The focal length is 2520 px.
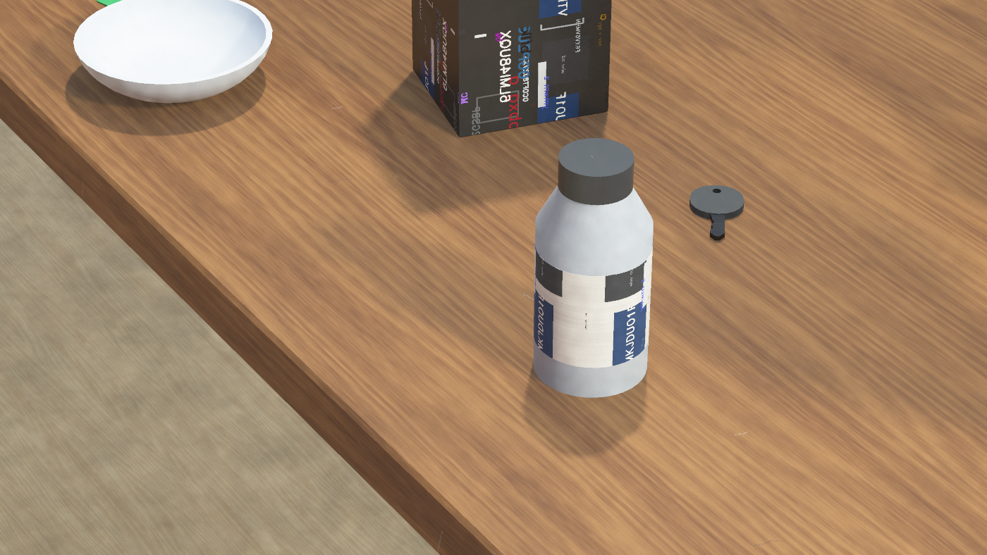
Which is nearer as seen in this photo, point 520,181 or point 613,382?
point 613,382

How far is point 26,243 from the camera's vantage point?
2.38 meters

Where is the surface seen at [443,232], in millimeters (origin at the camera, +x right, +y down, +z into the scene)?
(-22, -20, 1136)

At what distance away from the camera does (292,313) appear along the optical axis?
1.08m

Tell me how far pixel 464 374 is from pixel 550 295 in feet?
0.19

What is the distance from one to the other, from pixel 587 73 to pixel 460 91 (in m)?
0.06

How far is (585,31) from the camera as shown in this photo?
119.8cm

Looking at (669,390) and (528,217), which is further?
(528,217)

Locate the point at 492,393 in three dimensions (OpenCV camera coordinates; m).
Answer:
(0.000, 0.047, 1.033)

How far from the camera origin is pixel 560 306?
1.01 meters

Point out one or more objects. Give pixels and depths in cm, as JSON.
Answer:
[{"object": "key", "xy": [716, 206], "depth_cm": 114.9}, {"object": "bowl", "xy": [173, 47], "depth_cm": 127.3}]

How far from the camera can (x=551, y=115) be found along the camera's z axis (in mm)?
1217

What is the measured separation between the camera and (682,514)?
96.8 centimetres

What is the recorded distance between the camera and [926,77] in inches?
49.53

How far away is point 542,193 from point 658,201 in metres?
0.05

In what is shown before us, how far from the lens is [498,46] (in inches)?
46.69

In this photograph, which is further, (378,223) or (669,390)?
(378,223)

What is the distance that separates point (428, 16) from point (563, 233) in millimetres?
254
